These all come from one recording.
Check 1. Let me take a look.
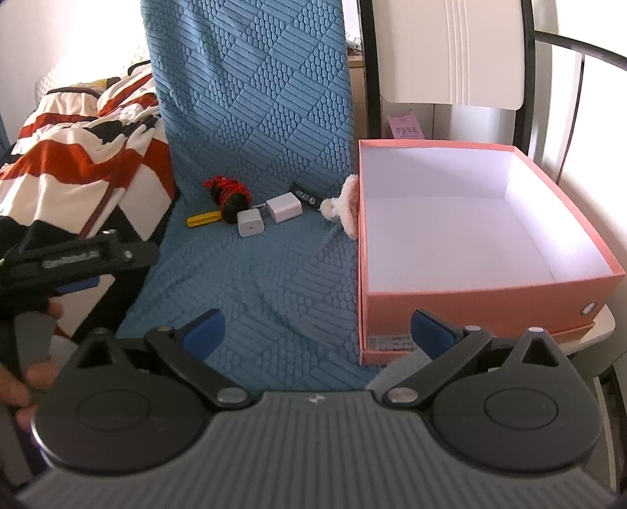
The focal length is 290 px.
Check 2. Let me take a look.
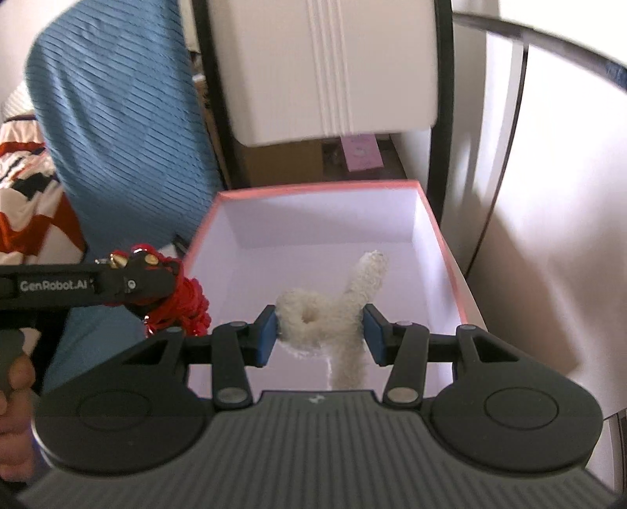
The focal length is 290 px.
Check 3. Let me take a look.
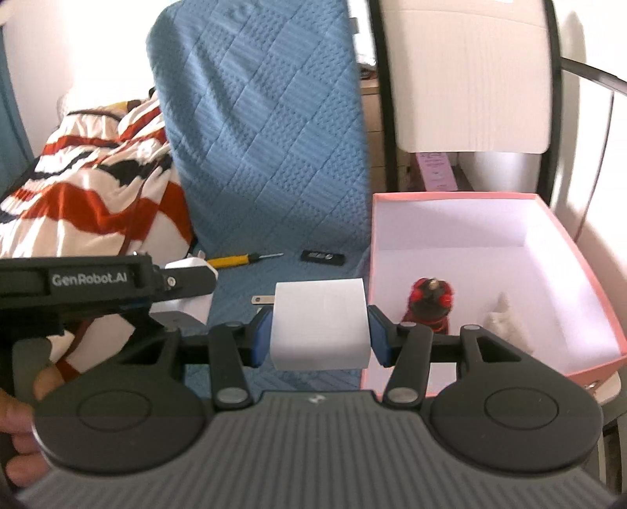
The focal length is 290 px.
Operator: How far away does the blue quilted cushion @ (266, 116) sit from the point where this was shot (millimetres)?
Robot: Approx. 399 mm.
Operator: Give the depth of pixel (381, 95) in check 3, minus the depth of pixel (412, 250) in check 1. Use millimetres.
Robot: -59 mm.
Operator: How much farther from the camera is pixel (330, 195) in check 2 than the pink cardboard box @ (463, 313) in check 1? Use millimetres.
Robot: 186 mm.
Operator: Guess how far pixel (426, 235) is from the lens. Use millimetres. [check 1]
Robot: Approx. 433 mm.
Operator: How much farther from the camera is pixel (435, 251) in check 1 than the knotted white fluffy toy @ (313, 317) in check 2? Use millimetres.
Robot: 282 mm.
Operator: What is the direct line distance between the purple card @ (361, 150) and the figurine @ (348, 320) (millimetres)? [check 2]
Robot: Approx. 1166 mm.
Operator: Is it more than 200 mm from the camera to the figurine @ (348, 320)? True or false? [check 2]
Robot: False.
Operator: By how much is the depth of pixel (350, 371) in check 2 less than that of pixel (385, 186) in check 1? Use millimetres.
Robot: 359 mm.
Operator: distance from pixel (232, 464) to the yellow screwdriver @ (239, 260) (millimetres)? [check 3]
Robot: Approx. 511 mm.
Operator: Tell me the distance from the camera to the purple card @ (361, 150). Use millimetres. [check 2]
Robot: Approx. 1191 mm.
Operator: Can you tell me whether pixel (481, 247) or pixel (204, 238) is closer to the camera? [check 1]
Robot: Pixel (481, 247).
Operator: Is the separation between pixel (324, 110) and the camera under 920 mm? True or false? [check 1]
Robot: True.
